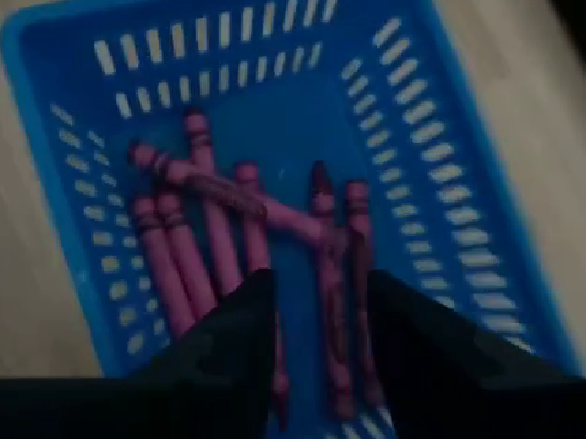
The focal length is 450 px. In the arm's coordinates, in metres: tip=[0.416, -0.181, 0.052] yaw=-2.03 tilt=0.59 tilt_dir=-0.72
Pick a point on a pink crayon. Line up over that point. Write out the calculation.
Pink crayon: pixel (172, 291)
Spot straight below the gripper: (285, 293)
Error right in the picture ≈ -0.039 m
Error up in the picture ≈ 0.001 m
Picture right, in the arm's axes = (cos(yaw), sin(yaw)) = (cos(-2.03), sin(-2.03)) = (-0.443, -0.896)
Picture up, in the arm's axes = (-sin(yaw), cos(yaw)) = (0.896, -0.443)
Move = error right * picture right + error up * picture up = -0.039 * (-0.443, -0.896) + 0.001 * (0.896, -0.443) = (0.018, 0.035) m
New position = tip + move = (0.416, -0.181) + (0.018, 0.035) = (0.434, -0.146) m
Length of the move = sqrt(0.018^2 + 0.035^2) = 0.039 m
Lined up before the move (within 0.02 m)? 0.039 >= 0.02, so no
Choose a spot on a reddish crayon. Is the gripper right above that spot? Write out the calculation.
Reddish crayon: pixel (356, 187)
Spot straight below the gripper: (285, 293)
Error right in the picture ≈ 0.025 m
Error up in the picture ≈ 0.039 m
Picture right, in the arm's axes = (cos(yaw), sin(yaw)) = (cos(-2.03), sin(-2.03)) = (-0.443, -0.896)
Picture up, in the arm's axes = (-sin(yaw), cos(yaw)) = (0.896, -0.443)
Move = error right * picture right + error up * picture up = 0.025 * (-0.443, -0.896) + 0.039 * (0.896, -0.443) = (0.024, -0.040) m
New position = tip + move = (0.416, -0.181) + (0.024, -0.040) = (0.440, -0.221) m
Length of the move = sqrt(0.024^2 + (-0.040)^2) = 0.047 m
Lined up (within 0.02 m)? 0.047 >= 0.02, so no
